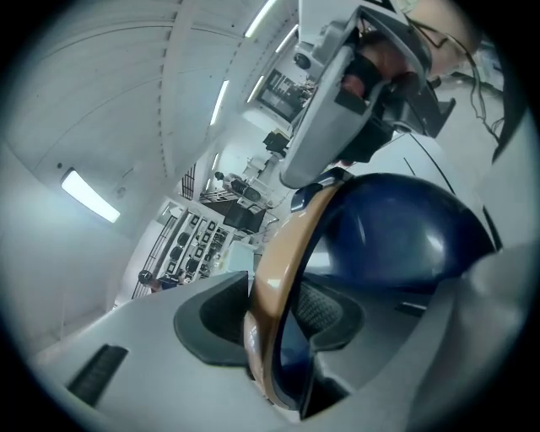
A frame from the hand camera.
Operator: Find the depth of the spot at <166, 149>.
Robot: 2.12 m.
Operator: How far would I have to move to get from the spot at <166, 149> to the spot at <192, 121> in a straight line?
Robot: 1.01 m.
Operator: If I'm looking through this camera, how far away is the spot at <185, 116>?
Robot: 2.08 m.
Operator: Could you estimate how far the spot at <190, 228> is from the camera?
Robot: 2.65 m.
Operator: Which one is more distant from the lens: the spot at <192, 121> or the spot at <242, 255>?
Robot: The spot at <192, 121>.
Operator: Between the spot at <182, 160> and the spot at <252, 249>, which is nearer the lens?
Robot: The spot at <252, 249>.
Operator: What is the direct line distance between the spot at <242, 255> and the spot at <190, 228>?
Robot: 1.49 m.
